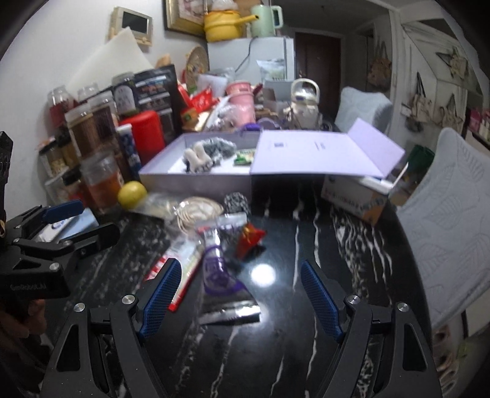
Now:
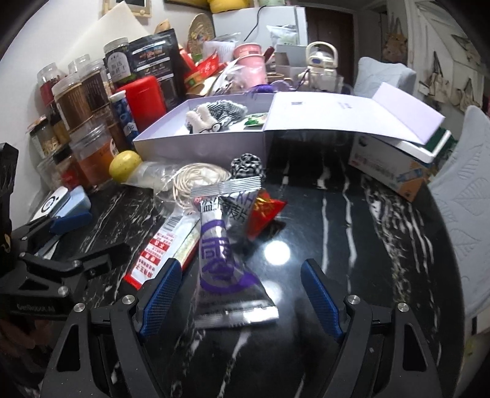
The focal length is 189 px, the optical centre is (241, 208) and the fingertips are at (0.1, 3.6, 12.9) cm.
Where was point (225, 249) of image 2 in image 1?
[223, 265]
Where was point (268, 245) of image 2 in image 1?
[252, 264]
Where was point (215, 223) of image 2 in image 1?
[215, 247]
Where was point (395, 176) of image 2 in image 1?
[359, 205]
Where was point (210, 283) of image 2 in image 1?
[212, 288]
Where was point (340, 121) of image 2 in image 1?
[314, 161]
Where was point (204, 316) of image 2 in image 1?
[206, 314]
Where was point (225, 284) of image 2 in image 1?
[222, 289]
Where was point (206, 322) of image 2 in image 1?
[208, 319]
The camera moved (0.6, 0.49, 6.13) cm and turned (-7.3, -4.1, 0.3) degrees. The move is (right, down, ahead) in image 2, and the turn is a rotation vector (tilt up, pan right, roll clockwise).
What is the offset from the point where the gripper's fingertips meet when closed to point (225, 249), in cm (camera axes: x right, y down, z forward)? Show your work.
Same point in image 1: (223, 265)
Lens distortion: too large to triangulate
Depth ≈ 12.5 cm
Right of the camera = (x - centre x) × depth / focal length = (225 - 241) × 12.5 / 189 = -1.1 cm
Down from the camera = (y - centre y) × depth / focal length = (249 - 208) × 12.5 / 189 = 2.7 cm
Offset = (right, down, depth) - fingertips = (-1.1, 2.7, 12.5) - (0.1, 3.6, 12.9) = (-1.2, -0.9, -0.4) cm
Between the fingers? yes
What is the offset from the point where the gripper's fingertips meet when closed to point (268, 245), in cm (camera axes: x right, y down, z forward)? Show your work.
Same point in image 1: (252, 264)
Lens distortion: small
With the camera's turn undone = (252, 264) rotated by (7.3, 4.1, -0.3) degrees = (265, 239)
Shift in y = 239 - 245 = -6 px, too small to triangulate
Depth ≈ 17.7 cm
Right of the camera = (x - centre x) × depth / focal length = (268 - 241) × 17.7 / 189 = 2.5 cm
Down from the camera = (y - centre y) × depth / focal length = (245 - 208) × 17.7 / 189 = 3.5 cm
Offset = (right, down, depth) - fingertips = (2.5, 3.5, 17.7) - (0.1, 3.6, 12.9) = (2.4, -0.1, 4.8) cm
Between the fingers? no
